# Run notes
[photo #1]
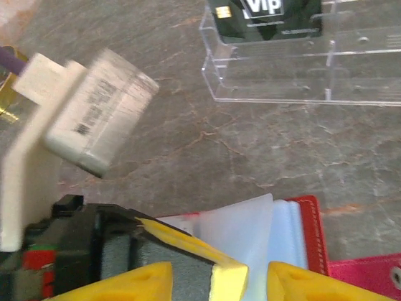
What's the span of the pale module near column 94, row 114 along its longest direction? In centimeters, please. 4.0 centimeters.
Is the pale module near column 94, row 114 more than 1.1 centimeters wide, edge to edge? Yes.
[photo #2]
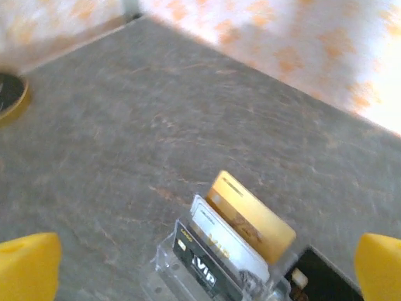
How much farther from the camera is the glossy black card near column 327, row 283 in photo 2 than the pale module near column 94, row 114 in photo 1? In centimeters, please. 12.5 centimeters.
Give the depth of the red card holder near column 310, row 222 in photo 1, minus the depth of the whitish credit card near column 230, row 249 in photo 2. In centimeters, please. -8.4 centimeters.
